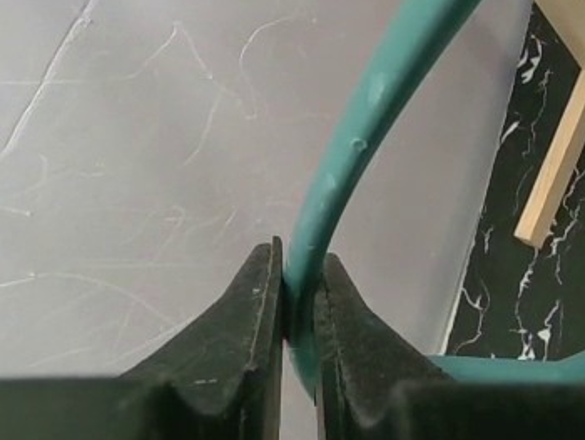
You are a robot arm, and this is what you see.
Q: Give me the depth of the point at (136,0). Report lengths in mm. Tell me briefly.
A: Looking through the camera, the point at (136,0) is about 278 mm away.
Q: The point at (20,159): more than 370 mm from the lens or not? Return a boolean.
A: False
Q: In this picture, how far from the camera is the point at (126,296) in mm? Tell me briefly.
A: The point at (126,296) sits 306 mm from the camera.
